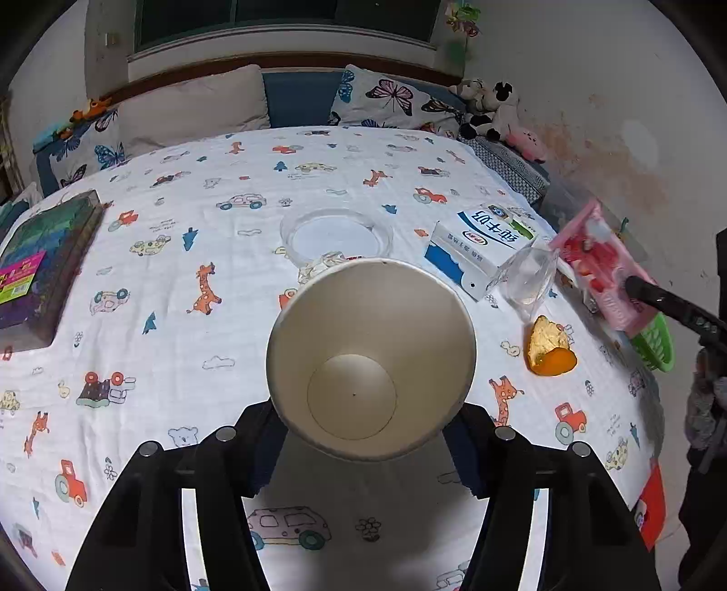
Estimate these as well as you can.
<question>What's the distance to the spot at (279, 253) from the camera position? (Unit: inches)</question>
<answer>About 9 inches</answer>
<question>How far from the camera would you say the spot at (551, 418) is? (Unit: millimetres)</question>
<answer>About 168 millimetres</answer>
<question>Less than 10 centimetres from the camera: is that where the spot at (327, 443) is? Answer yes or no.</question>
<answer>Yes</answer>
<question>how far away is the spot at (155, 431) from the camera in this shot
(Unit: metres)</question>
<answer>About 0.12 metres</answer>
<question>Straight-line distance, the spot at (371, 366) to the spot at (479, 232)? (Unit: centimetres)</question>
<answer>About 16 centimetres</answer>
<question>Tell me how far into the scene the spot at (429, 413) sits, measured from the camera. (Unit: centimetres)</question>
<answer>About 9 centimetres</answer>
